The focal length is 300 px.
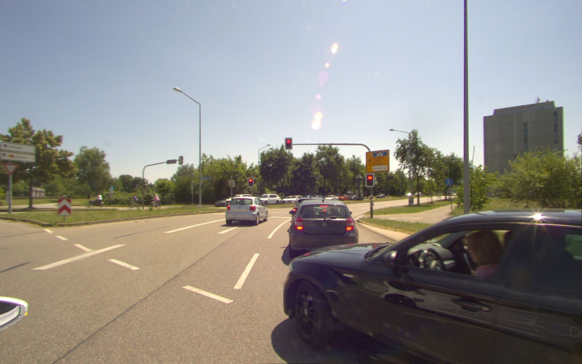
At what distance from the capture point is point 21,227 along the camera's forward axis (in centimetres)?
1296

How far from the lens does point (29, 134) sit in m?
35.5

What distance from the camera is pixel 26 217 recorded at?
15.6 meters

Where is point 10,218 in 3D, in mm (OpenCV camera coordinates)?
(-15522, 1635, 16468)

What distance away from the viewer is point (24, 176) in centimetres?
3646

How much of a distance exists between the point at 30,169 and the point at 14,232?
33.5 meters

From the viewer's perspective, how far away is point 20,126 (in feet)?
115

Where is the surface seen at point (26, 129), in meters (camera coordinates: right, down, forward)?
(-31.69, -6.73, 35.62)

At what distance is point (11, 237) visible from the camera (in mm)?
10009

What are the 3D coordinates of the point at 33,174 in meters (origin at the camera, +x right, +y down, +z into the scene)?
(-31.29, -1.50, 36.09)

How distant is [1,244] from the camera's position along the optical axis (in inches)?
343

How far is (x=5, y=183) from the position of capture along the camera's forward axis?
42.9 metres

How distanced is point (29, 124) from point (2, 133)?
2.73 m

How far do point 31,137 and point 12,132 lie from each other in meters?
2.73

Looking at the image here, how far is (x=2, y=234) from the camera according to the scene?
10.7m
